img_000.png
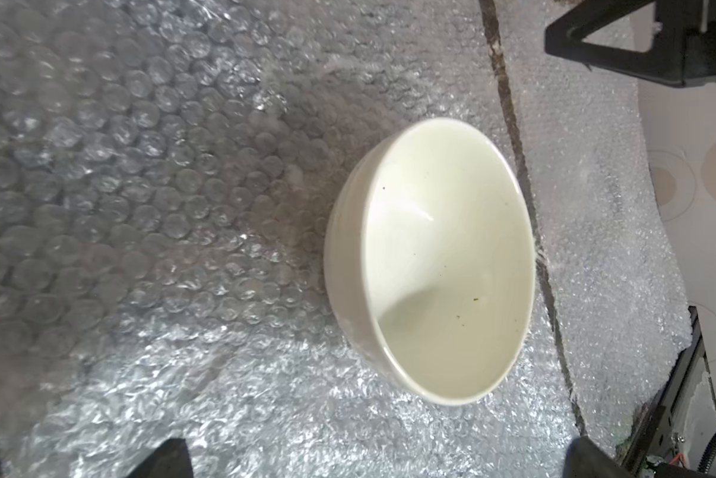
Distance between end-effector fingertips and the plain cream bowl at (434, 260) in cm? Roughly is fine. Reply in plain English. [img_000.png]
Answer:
The plain cream bowl at (434, 260) is located 14 cm from the end effector's fingertips.
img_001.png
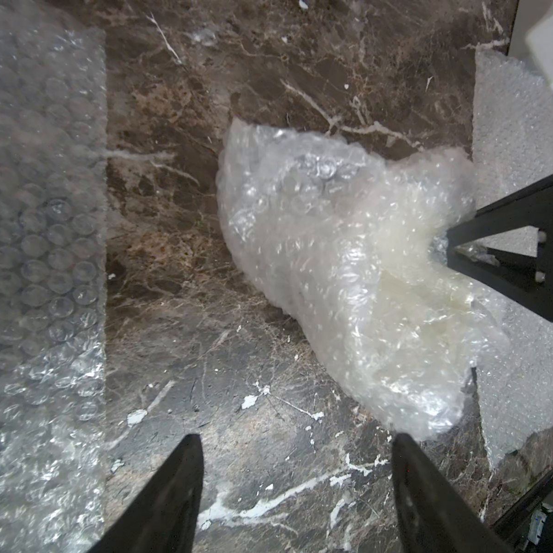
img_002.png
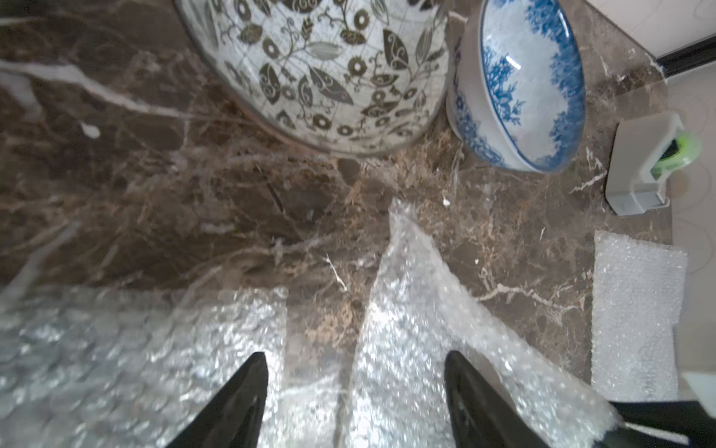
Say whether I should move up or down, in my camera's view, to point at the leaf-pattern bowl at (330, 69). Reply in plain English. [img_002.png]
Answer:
The gripper, to aim squarely at the leaf-pattern bowl at (330, 69), must move in the image up.
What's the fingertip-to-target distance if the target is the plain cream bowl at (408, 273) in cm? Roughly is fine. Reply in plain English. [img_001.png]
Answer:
The plain cream bowl at (408, 273) sits 12 cm from the gripper's fingertips.
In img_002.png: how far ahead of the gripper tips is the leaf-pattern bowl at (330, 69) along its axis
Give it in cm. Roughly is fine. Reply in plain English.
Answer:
In the gripper's forward direction, the gap from the tips to the leaf-pattern bowl at (330, 69) measures 11 cm.
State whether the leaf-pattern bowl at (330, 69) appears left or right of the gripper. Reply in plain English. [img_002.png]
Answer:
To reach the leaf-pattern bowl at (330, 69), the hand has to go left.
